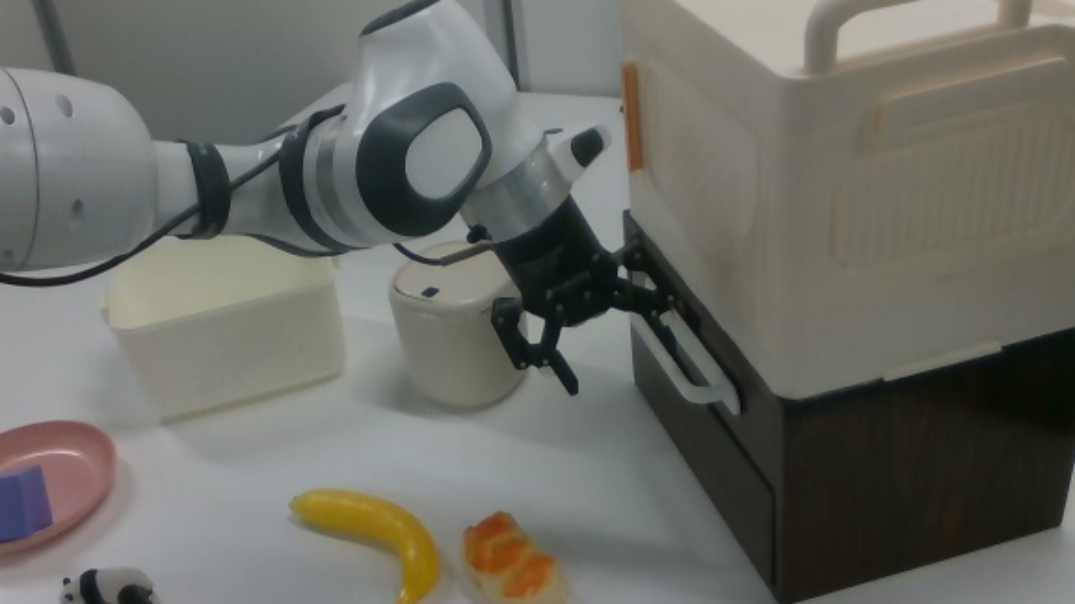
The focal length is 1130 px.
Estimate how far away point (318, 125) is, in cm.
78.3
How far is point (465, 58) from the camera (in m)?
0.779
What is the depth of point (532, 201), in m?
0.825
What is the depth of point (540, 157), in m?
0.823
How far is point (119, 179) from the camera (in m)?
0.602
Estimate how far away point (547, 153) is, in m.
0.832
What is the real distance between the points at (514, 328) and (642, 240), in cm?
12.7
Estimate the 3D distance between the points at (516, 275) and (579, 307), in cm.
6.4
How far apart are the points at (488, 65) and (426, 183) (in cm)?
11.0
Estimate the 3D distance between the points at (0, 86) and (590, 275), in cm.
46.1
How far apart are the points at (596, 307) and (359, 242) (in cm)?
21.4
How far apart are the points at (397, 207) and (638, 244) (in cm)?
22.4
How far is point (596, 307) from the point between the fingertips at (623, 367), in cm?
7.1
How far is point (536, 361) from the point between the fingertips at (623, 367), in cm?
7.4
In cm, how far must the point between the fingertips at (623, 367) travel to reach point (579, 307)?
7.7
